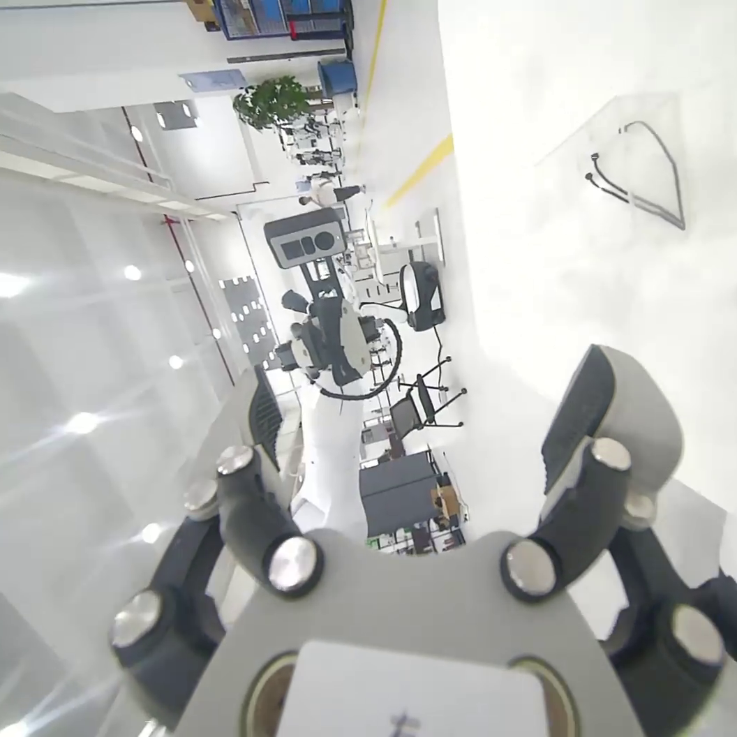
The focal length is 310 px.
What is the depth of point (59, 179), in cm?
429.6
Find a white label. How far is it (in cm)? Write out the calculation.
Location: (346, 689)
Edges: (289, 688), (541, 688)
Apparent size = 541 − 289 = 252 px
Physical size ≈ 3.6 cm
Depth = focal length × physical size / apparent size = 310 × 3.6 / 252 = 4.4 cm
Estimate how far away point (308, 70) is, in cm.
433.6
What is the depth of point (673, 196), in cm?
20.4
